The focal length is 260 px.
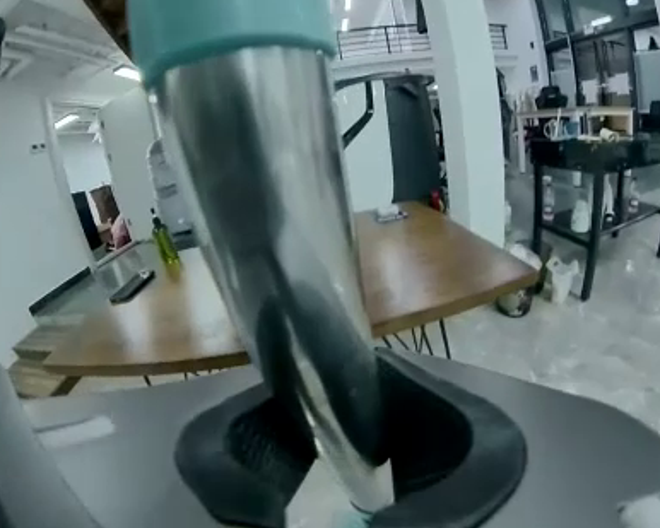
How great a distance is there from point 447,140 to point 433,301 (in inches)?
43.94

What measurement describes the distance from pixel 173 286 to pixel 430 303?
2.074ft

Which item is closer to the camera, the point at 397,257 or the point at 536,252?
the point at 397,257

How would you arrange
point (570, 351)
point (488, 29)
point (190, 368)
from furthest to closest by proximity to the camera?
1. point (570, 351)
2. point (488, 29)
3. point (190, 368)

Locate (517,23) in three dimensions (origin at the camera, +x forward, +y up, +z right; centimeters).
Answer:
(385.8, 614.5, 481.5)

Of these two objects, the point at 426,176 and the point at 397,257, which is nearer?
the point at 397,257

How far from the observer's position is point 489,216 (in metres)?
1.12

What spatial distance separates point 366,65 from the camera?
17.652ft

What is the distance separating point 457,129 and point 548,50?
7.18 meters

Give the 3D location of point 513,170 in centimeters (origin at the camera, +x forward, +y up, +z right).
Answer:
(273.7, 117.8, 241.6)

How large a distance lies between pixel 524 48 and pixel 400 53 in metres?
3.42

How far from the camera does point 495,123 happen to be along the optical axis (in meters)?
0.92

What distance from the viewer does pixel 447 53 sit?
838mm

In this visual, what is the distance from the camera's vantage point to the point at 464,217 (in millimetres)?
1192

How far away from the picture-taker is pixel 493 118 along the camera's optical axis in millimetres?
911

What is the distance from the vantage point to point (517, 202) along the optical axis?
180.9 centimetres

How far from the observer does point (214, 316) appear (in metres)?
0.49

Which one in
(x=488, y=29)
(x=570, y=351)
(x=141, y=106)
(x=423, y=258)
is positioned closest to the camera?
(x=423, y=258)

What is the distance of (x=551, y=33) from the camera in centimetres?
332.1

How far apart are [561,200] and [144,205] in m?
4.34

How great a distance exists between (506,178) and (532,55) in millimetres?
5351

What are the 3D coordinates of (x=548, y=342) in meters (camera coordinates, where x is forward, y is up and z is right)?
(0.980, -0.416, 1.014)

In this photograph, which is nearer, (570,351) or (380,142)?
(570,351)
